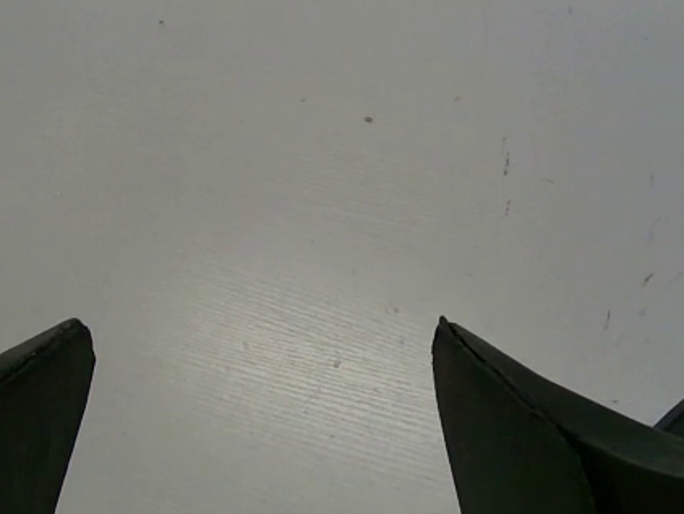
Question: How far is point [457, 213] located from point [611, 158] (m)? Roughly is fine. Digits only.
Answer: 0.13

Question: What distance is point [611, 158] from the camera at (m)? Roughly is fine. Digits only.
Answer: 0.49

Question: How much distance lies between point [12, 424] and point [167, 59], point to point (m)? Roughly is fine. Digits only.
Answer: 0.48

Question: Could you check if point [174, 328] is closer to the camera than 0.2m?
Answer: No

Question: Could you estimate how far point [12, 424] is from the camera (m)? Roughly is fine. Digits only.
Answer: 0.10

